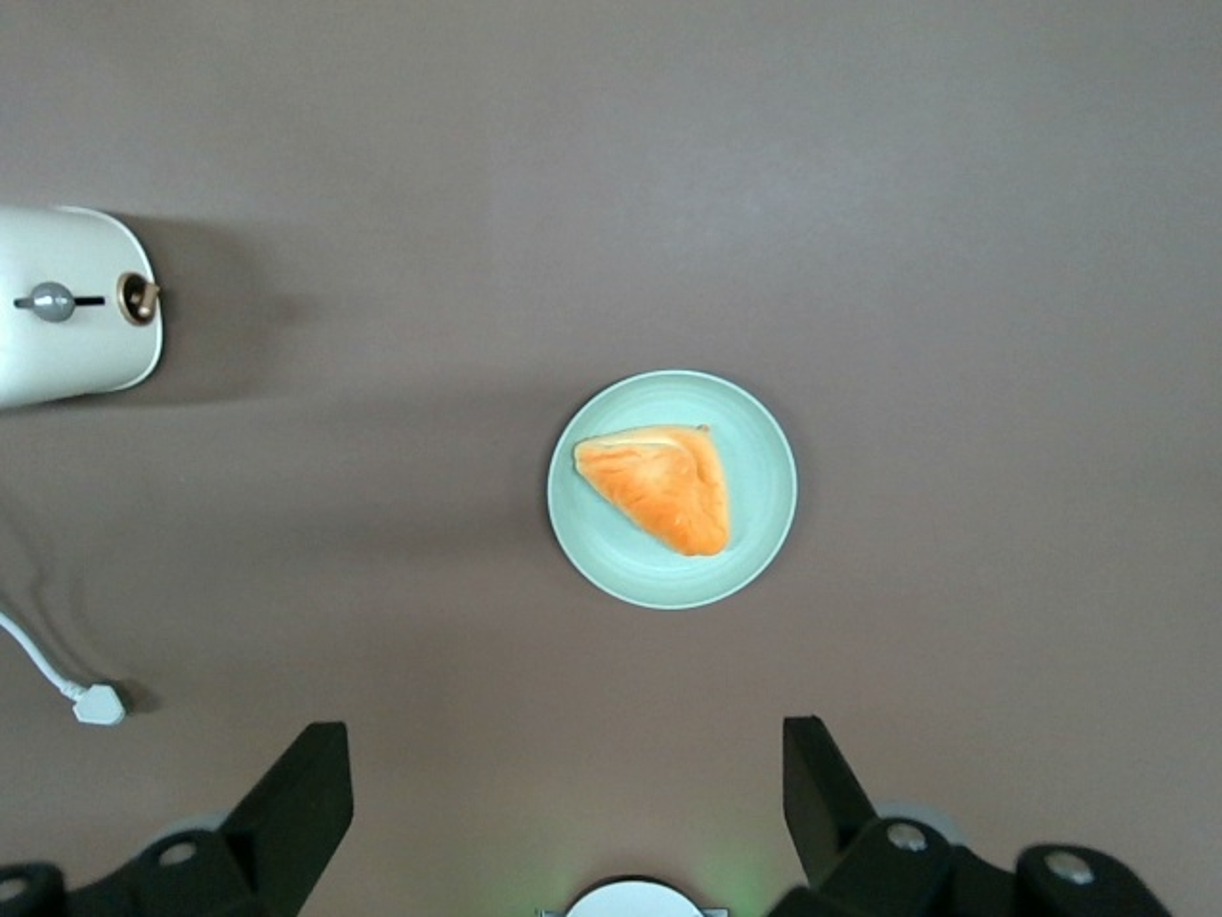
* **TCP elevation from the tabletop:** 45.1 cm
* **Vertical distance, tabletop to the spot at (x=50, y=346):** 12.8 cm
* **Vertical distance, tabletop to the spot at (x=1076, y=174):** 0.0 cm
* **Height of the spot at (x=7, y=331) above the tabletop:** 15.3 cm
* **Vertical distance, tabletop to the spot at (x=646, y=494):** 4.0 cm
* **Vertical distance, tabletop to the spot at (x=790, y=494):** 1.6 cm
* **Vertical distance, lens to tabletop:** 59.0 cm
